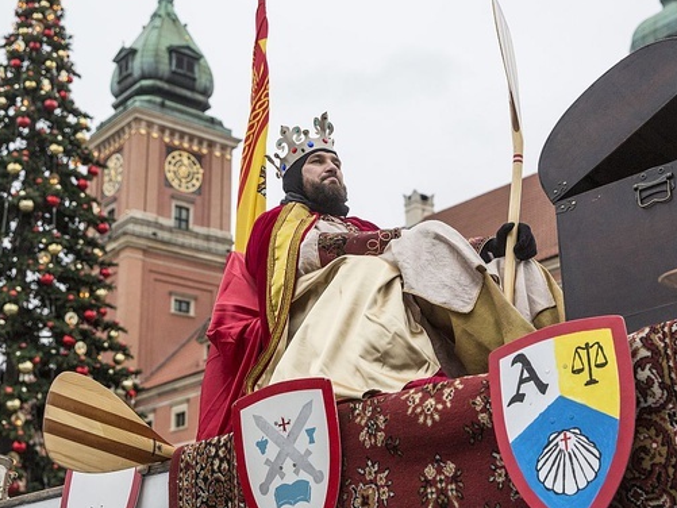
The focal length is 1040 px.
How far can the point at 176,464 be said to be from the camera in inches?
149

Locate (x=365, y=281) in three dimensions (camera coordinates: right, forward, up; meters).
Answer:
(0.10, 4.01, -0.11)

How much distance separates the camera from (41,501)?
449cm

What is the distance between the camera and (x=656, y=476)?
7.98 feet

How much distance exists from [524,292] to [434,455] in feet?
4.13

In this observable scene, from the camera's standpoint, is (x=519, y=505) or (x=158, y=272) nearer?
(x=519, y=505)

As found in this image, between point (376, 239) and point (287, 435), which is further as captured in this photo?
point (376, 239)

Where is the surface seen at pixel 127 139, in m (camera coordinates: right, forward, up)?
(-7.72, 38.26, 4.18)

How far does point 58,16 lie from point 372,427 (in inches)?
509

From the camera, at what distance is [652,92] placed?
3.45m

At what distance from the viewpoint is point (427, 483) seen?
9.51 feet

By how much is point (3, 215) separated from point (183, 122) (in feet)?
85.2

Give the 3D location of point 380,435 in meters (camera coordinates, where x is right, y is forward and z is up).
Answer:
(0.12, 3.07, -0.53)

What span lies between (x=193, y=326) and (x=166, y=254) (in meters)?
2.71

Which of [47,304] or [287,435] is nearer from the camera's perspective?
[287,435]

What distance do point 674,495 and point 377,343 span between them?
151 cm

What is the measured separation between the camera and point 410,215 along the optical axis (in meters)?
28.9

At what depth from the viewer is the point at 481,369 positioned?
12.7 ft

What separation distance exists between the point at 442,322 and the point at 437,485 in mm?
1183

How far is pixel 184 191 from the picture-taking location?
37.8 m

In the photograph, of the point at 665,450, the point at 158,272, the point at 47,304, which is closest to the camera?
the point at 665,450

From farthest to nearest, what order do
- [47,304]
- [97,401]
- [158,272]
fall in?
[158,272] → [47,304] → [97,401]

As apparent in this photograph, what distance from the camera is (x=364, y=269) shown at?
13.4ft
